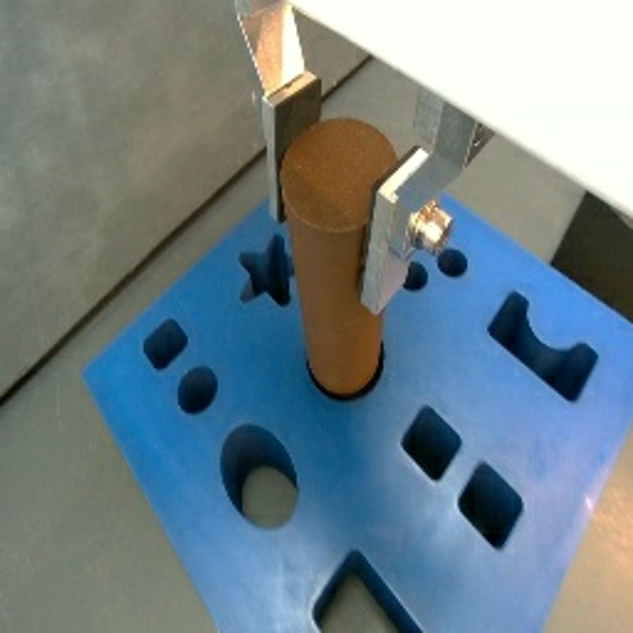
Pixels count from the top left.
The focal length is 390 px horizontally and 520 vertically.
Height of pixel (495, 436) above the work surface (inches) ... 2.0
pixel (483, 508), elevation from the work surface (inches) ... 0.8
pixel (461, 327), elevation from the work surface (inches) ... 2.0
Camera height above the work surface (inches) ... 9.3
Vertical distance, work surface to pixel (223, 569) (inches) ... 2.0
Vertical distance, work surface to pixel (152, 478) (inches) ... 2.0
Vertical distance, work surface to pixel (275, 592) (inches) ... 2.0
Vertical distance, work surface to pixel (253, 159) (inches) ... 0.0
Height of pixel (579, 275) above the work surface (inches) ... 0.8
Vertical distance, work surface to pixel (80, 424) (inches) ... 0.0
